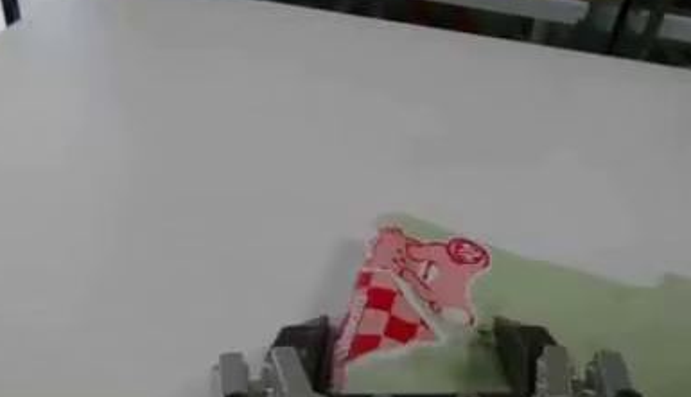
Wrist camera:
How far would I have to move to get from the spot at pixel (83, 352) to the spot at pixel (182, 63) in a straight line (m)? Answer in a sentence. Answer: Measured point to point, the spot at pixel (83, 352) and the spot at pixel (182, 63) are 0.251 meters apart.
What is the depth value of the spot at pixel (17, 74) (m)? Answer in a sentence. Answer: The spot at pixel (17, 74) is at a depth of 0.376 meters.
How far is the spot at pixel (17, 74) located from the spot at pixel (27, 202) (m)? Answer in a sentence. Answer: In the real scene, the spot at pixel (17, 74) and the spot at pixel (27, 202) are separated by 0.134 meters, point to point.
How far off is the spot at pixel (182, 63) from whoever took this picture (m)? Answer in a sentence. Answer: Along the camera's viewing axis, the spot at pixel (182, 63) is 0.420 meters out.
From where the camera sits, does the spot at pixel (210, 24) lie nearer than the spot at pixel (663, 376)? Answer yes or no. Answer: No
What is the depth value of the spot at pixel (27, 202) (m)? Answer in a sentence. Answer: The distance from the camera to the spot at pixel (27, 202) comes out to 0.283 meters.
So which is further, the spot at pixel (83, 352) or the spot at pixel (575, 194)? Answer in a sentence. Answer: From the camera's viewpoint, the farther of the spot at pixel (83, 352) and the spot at pixel (575, 194) is the spot at pixel (575, 194).
